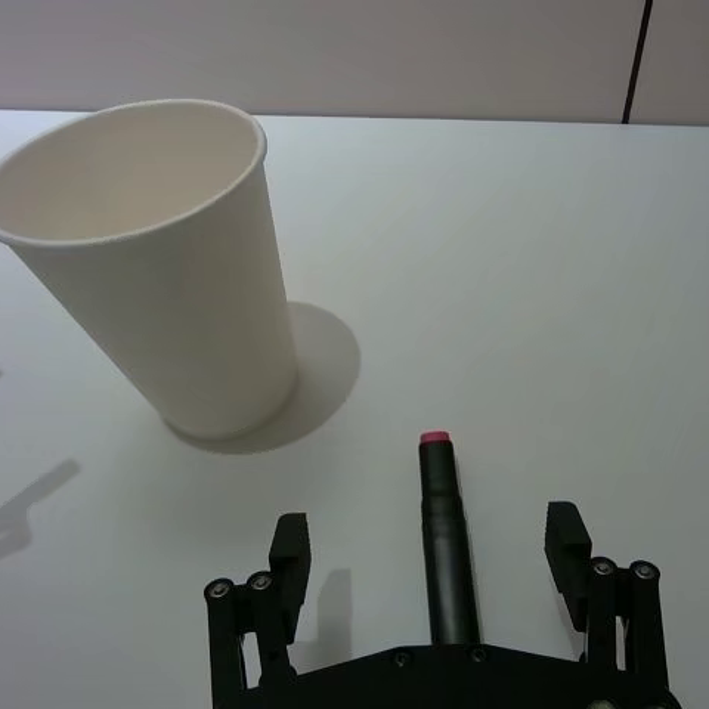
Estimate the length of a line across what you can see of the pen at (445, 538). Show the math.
Real size ≈ 1.6 cm
Endpoints: (423, 540), (469, 536)
Size in pixels = √((469 - 423)² + (540 - 536)²) = 46 px
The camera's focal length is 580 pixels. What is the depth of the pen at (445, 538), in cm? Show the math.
Distance = focal length × real size / size in pixels = 580 × 1.6 / 46 = 20.2 cm
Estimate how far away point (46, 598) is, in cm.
20.7
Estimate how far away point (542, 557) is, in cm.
20.5
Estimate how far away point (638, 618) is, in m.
0.137
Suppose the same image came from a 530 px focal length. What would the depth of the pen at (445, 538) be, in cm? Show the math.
Distance = focal length × real size / size in pixels = 530 × 1.6 / 46 = 18.4 cm
